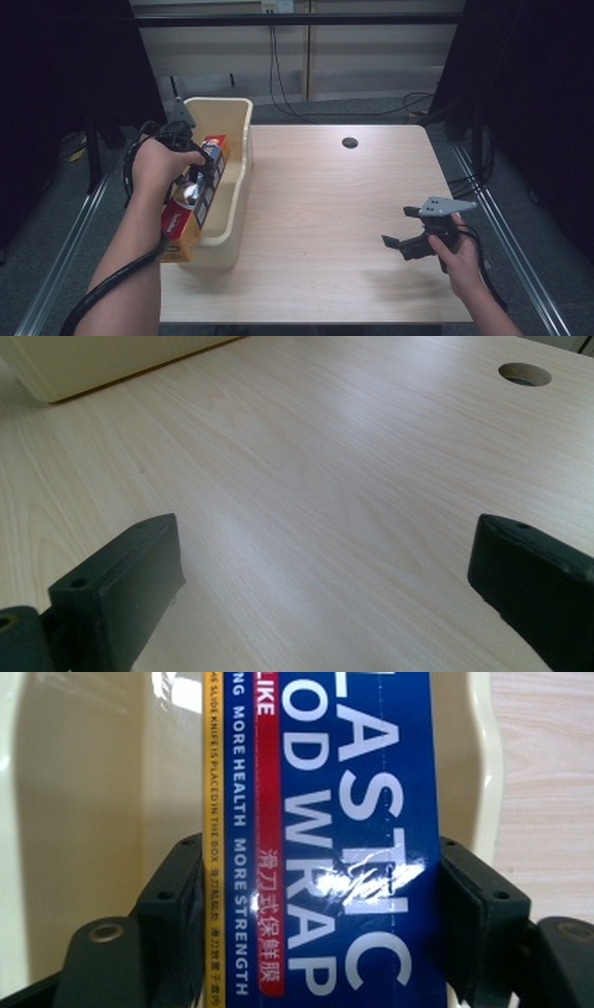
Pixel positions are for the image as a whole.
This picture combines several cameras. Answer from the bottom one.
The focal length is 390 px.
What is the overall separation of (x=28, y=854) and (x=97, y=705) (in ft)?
0.287

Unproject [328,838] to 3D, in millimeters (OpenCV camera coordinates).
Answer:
(7, 0, 91)

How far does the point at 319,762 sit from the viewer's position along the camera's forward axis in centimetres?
9.3

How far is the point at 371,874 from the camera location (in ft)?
0.300

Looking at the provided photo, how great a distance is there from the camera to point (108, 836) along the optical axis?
0.190 metres

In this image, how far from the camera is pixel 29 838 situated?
11.7 centimetres

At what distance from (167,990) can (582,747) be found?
36.4cm

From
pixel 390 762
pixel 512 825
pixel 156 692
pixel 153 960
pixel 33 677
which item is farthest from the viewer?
pixel 512 825

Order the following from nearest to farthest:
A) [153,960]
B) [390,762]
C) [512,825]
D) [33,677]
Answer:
[153,960] → [390,762] → [33,677] → [512,825]

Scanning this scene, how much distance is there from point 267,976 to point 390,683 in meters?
0.076

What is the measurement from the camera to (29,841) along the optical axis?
0.383ft

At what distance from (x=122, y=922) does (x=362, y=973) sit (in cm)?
5.2

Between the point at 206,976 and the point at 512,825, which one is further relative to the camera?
the point at 512,825

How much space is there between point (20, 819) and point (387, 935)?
11.0cm

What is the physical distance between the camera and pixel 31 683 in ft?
0.379

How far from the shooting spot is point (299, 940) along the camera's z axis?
88 mm

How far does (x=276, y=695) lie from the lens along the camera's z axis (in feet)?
0.306

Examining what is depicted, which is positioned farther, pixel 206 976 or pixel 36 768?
pixel 36 768

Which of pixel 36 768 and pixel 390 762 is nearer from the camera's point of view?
pixel 390 762

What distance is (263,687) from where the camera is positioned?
0.306 ft

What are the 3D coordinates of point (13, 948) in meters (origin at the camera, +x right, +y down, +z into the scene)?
(-0.089, 0.034, 0.116)

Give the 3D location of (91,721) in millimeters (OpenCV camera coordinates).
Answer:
(-91, -53, 165)

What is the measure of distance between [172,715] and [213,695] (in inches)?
6.93
